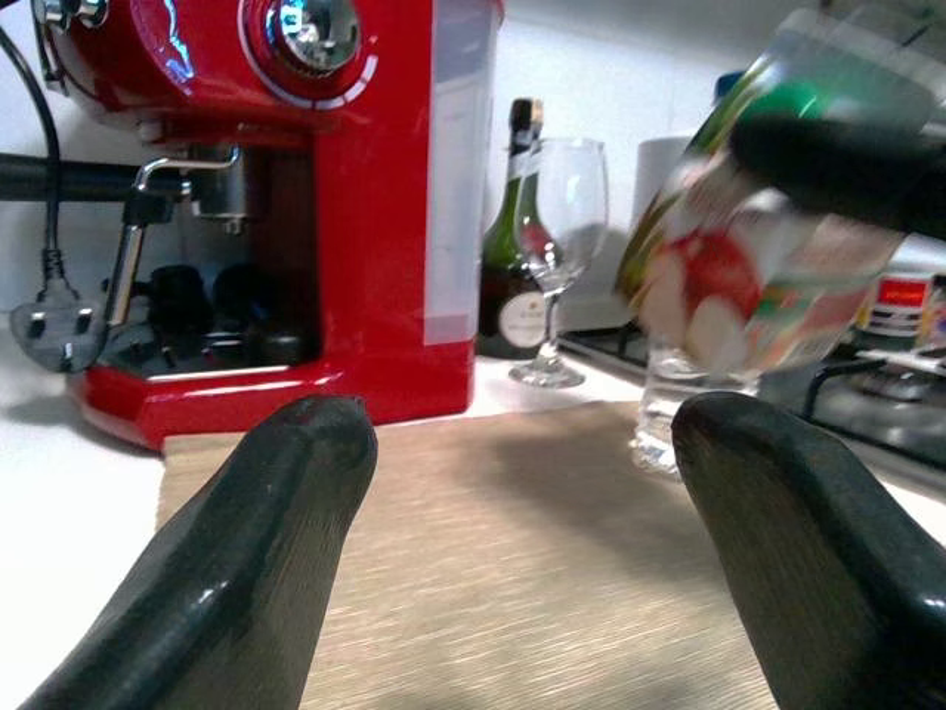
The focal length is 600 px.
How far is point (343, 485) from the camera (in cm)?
8.7
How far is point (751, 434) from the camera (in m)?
0.081
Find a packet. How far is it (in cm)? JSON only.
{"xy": [747, 281], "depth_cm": 22.2}
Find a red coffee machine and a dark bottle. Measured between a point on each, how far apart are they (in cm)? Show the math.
Red coffee machine: at (320, 124), depth ≈ 33.0 cm
Dark bottle: at (510, 296), depth ≈ 53.8 cm
Offset across the image ≈ 13.8 cm
Depth offset = 53.8 - 33.0 = 20.8 cm
Distance = √(offset across the image² + depth offset²) = √(13.8² + 20.8²) = 25.0 cm
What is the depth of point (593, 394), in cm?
48.2
